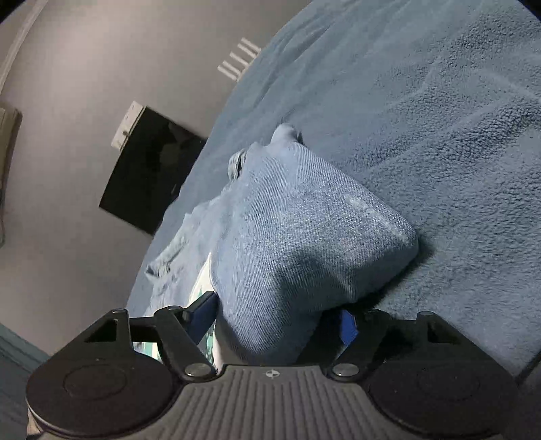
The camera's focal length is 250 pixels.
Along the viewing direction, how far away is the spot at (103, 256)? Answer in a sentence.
The camera is separated from the spot at (103, 256) by 174.7 cm.

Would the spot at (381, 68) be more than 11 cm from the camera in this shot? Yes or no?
Yes

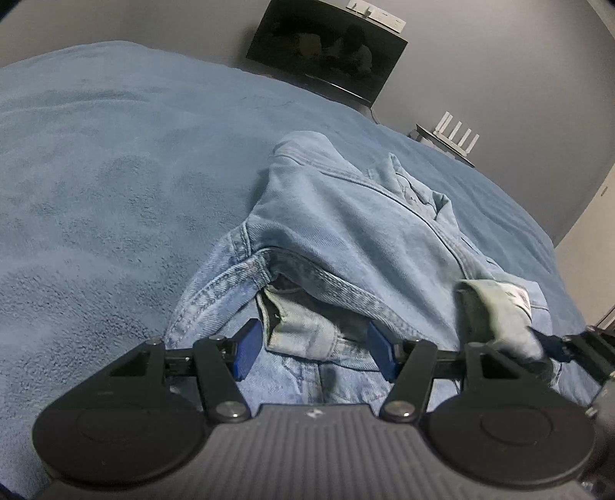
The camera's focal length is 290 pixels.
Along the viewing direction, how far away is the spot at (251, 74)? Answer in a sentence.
The camera is separated from the spot at (251, 74) by 63.8 cm.

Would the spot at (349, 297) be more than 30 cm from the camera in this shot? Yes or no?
No

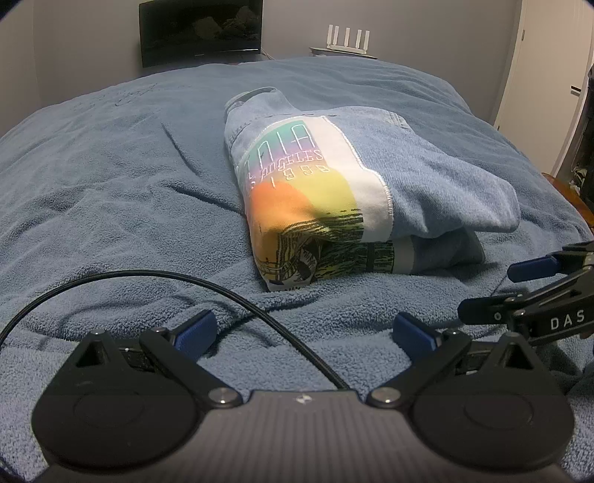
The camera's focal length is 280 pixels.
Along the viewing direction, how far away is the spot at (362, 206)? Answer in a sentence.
The camera is separated from the spot at (362, 206) by 16.2 cm.

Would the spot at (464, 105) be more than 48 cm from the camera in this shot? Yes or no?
Yes

